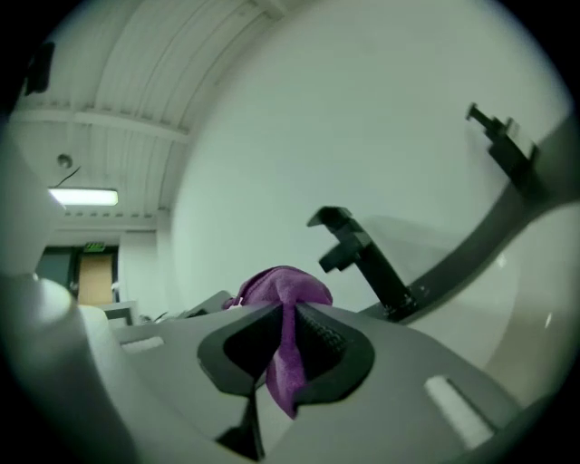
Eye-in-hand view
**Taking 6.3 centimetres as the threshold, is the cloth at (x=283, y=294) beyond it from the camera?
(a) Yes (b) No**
a

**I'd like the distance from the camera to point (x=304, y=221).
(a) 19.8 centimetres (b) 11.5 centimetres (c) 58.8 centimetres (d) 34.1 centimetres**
d

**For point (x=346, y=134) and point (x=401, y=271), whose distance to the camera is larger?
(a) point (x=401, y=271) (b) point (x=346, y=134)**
b

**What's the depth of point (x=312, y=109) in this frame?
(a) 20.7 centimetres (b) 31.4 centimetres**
b

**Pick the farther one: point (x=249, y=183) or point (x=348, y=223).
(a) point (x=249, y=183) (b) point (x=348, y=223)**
a

